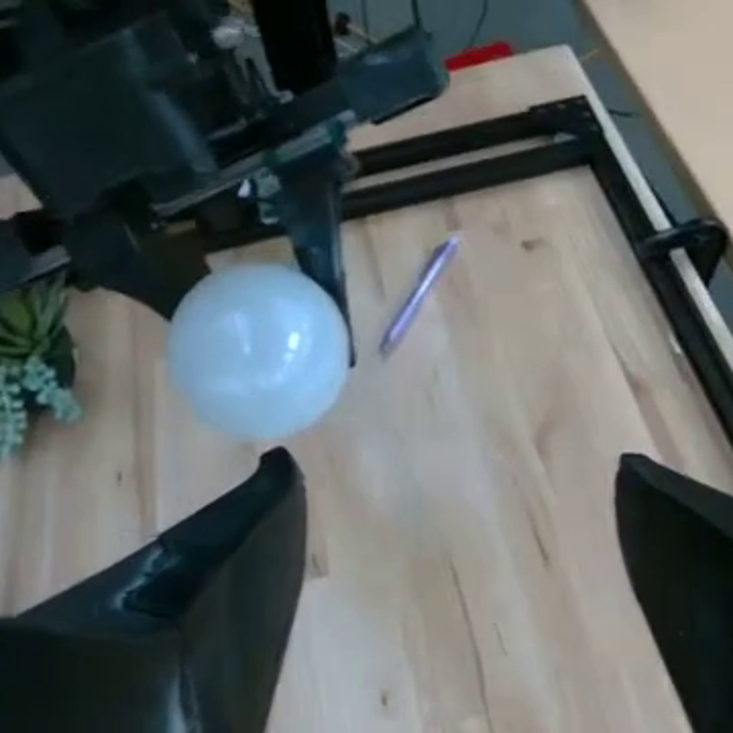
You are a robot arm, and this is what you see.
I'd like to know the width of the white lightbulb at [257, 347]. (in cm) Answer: Approximately 6 cm.
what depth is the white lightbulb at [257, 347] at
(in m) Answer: I'd say 0.20 m.
